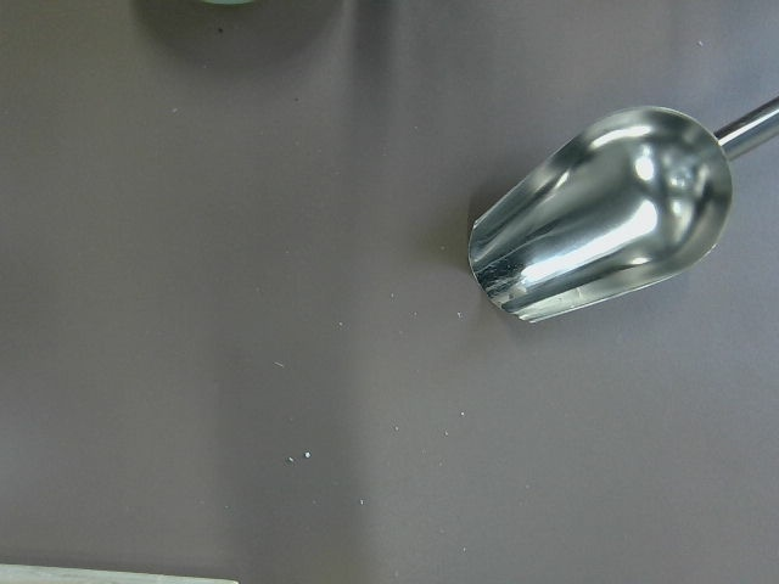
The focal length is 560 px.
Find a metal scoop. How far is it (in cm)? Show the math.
Location: (609, 213)
Opposite edges: (601, 120), (660, 281)
Size in the image = √((660 - 601)² + (281 - 120)²) = 171 px
Real size ≈ 9.8 cm
Depth = focal length × real size / size in the image = 560 × 9.8 / 171 = 32.1 cm
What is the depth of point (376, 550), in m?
0.358
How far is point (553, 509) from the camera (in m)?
0.354
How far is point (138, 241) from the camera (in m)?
0.359
